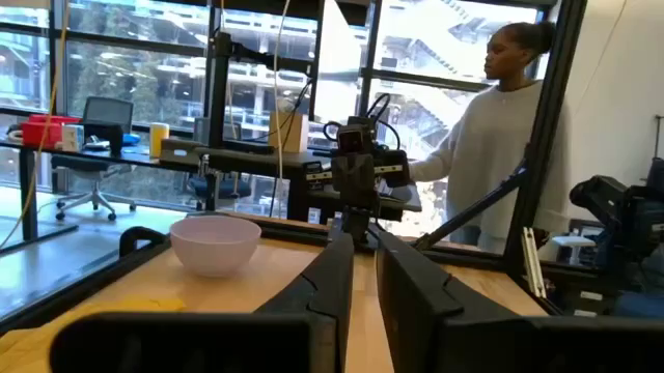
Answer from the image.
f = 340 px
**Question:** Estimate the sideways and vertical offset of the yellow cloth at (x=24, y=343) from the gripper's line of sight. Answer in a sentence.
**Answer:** For the TCP to aim directly at the yellow cloth at (x=24, y=343), the required in-plane correction is 325 mm to the left and 206 mm down.

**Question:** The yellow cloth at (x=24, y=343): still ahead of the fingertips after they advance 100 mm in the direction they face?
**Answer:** yes

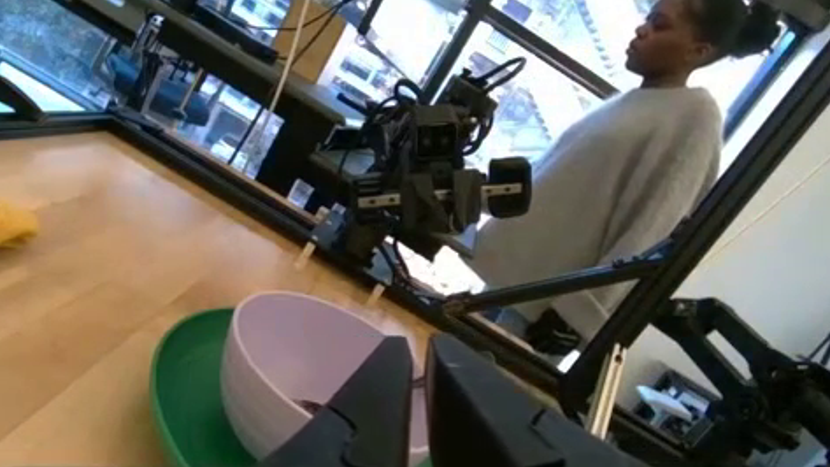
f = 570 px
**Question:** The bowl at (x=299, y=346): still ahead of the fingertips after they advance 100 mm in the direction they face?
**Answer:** yes

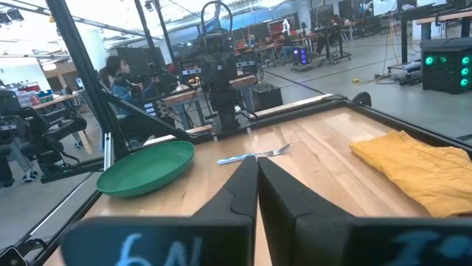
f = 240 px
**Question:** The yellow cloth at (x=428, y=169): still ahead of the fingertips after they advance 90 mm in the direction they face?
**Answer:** yes

